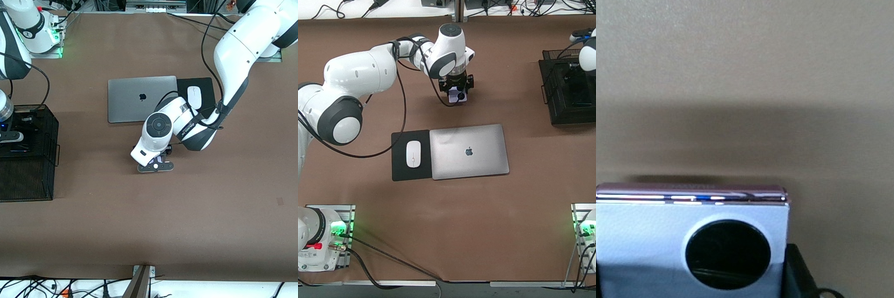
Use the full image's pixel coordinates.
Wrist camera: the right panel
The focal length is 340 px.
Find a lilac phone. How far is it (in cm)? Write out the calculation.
Position in the image: (691, 254)
Edges: (597, 257), (783, 257)
Size in the image = 783 − 597 = 186 px
True size ≈ 7.2 cm
Distance from the camera = focal length × true size ÷ size in the image = 340 × 7.2 ÷ 186 = 13.2 cm
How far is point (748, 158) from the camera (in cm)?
16.3
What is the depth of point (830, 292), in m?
0.109
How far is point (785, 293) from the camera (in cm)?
13.4
